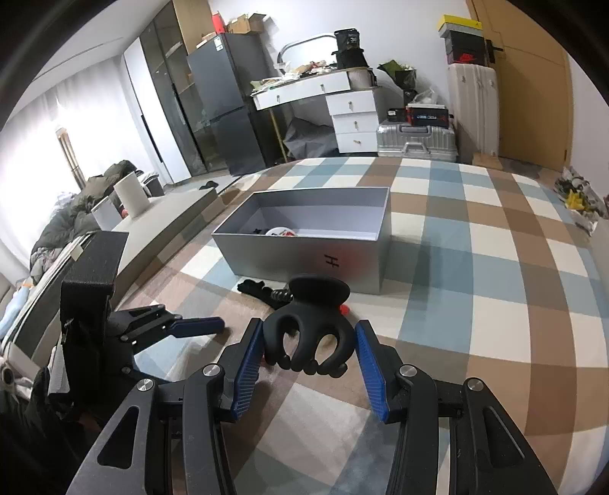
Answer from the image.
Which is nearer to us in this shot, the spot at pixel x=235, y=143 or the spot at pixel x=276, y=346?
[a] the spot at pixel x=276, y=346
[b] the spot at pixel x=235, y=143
[a] the spot at pixel x=276, y=346

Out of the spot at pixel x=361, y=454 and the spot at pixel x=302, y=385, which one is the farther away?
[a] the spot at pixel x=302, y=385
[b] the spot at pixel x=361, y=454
[a] the spot at pixel x=302, y=385

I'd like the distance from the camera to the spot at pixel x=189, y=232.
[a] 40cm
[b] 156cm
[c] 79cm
[a] 40cm

